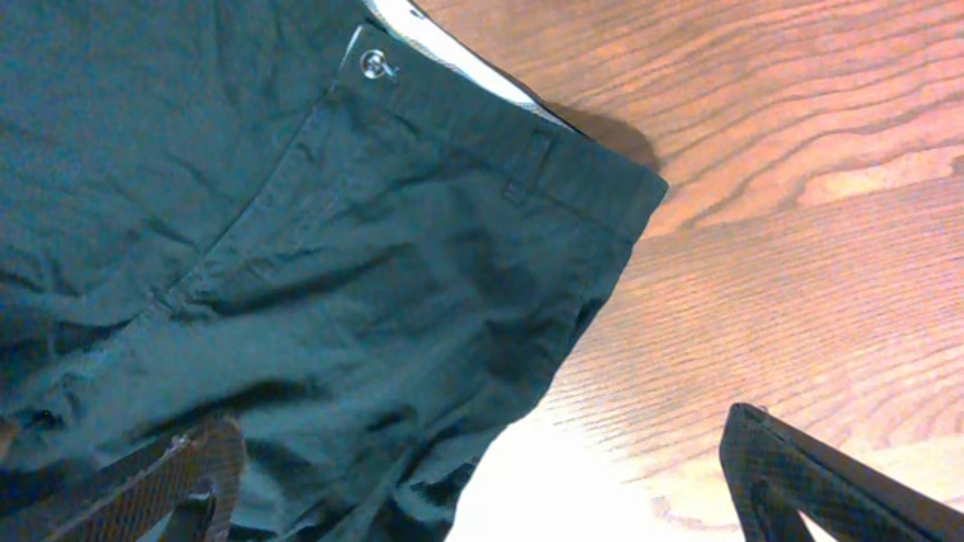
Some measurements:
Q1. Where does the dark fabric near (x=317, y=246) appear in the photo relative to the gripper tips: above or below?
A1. above

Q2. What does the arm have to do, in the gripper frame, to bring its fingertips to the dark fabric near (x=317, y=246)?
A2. 104 mm to the left, 45 mm down, 217 mm forward

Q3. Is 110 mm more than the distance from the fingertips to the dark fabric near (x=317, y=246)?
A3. nope

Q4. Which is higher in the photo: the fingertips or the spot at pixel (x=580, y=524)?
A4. the fingertips

